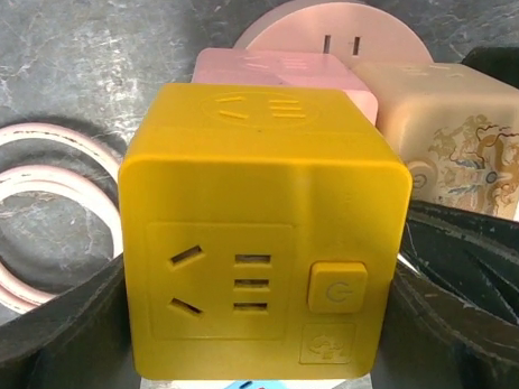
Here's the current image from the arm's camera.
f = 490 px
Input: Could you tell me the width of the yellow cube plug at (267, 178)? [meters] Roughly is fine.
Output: 0.06 meters.
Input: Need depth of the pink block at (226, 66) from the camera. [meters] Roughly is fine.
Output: 0.17 meters.
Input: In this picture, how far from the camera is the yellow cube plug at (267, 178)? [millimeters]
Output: 94 millimeters.
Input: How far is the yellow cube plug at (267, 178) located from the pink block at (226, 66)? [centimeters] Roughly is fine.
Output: 9 centimeters.
